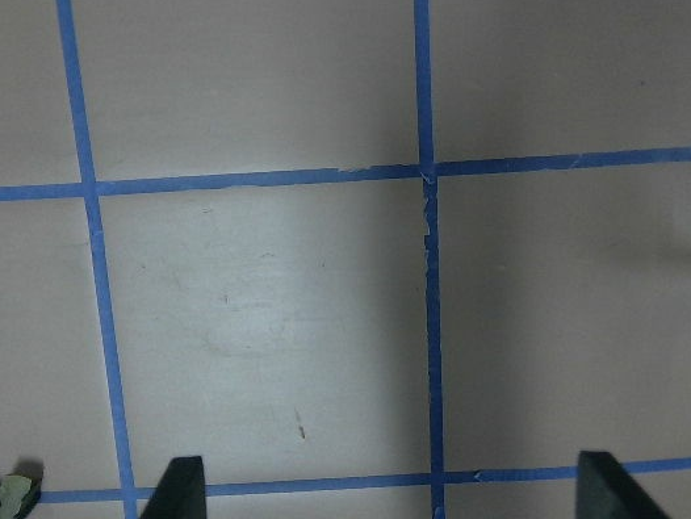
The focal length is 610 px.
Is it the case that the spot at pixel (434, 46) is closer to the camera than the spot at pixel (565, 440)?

Yes.

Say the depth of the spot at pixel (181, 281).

That's 44.4 centimeters.

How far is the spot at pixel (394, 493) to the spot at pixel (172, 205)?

I'd say 27.9 centimeters.

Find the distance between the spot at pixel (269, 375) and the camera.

Somewhere near 46.0 centimeters.

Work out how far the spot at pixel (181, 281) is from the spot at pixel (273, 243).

Just about 7.3 centimeters.

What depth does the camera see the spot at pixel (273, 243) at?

Around 43.9 centimeters.

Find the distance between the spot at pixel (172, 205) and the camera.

Approximately 43.2 centimeters.

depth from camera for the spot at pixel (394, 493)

Close to 48.1 centimeters.

